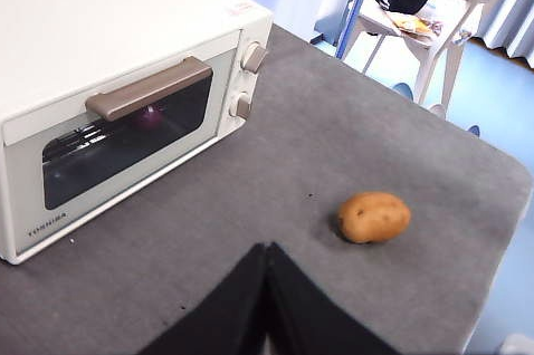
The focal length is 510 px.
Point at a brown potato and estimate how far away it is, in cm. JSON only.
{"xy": [373, 216], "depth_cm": 61.1}
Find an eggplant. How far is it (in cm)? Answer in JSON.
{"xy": [146, 117], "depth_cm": 53.1}
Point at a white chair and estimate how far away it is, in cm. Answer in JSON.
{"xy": [448, 12], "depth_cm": 191.7}
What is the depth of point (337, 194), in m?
0.701
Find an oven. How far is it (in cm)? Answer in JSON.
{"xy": [67, 25], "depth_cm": 48.3}
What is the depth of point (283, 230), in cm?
62.9
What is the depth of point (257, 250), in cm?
12.5
